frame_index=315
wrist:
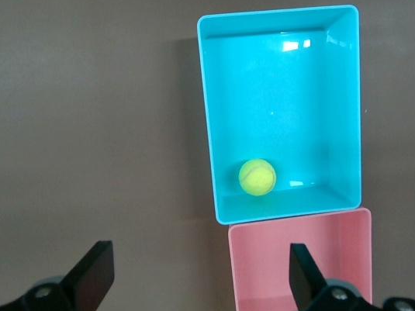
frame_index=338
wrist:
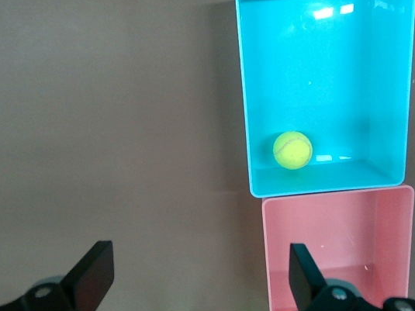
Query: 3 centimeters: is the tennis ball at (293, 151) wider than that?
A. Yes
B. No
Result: A.
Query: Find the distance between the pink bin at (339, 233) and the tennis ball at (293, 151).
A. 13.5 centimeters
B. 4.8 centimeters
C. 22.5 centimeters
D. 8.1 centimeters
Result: C.
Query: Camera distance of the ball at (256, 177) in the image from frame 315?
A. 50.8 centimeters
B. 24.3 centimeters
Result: A.
